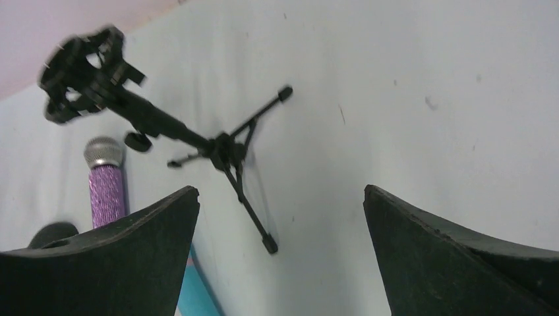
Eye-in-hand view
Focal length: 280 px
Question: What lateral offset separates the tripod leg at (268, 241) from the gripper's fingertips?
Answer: left by 0.5 in

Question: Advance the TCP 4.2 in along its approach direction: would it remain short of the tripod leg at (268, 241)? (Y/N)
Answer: N

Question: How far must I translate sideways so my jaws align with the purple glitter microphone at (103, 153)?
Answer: left by 10.3 in

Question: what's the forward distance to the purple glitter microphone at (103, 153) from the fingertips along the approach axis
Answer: about 7.4 in

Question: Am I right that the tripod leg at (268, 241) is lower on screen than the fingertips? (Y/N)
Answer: Y

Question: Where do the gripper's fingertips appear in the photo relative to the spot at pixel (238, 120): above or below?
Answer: below

